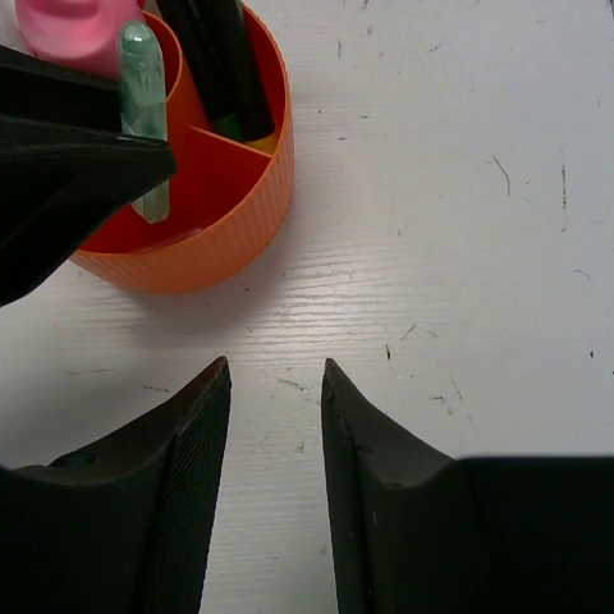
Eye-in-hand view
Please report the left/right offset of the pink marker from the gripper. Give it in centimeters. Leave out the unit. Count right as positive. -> -7.4
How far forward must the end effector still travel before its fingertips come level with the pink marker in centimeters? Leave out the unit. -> 10.2
